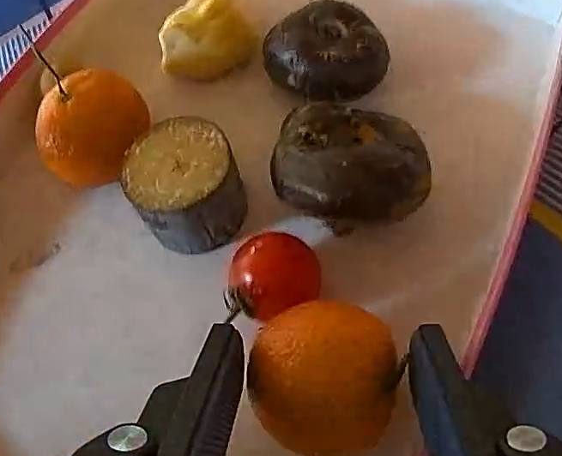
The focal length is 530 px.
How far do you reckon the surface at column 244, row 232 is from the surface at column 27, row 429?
Roughly 10.0 centimeters.
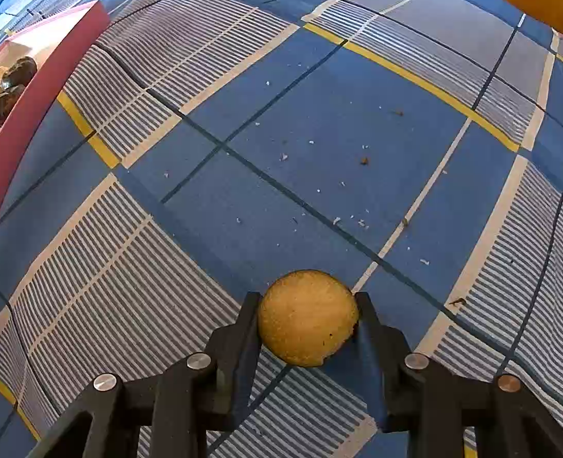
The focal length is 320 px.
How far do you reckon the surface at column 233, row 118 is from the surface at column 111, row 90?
Roughly 9.7 centimeters.
